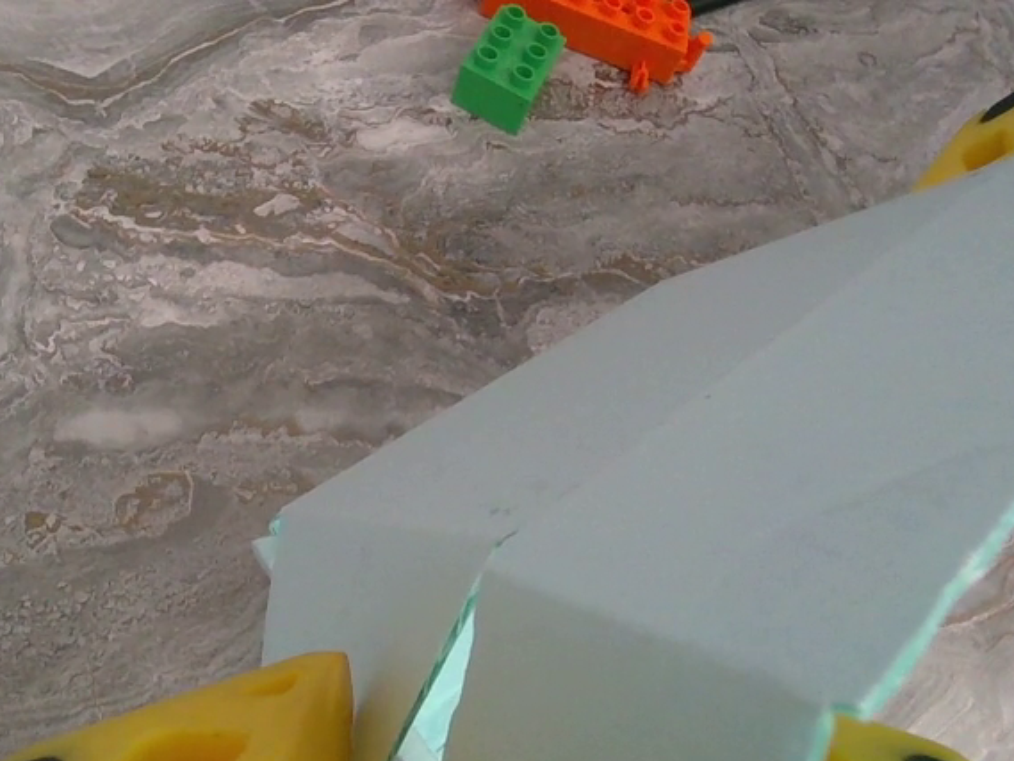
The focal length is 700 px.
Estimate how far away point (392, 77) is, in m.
0.29
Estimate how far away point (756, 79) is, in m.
0.36
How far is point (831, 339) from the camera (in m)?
0.10
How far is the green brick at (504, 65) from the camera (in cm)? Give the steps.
Physical size ≈ 3.1 cm
Opposite edges: (473, 50), (542, 84)
Size in pixels = √((542 − 473)² + (84 − 50)²) = 77 px
Depth = focal length × physical size ÷ size in pixels = 700 × 3.1 ÷ 77 = 28.2 cm
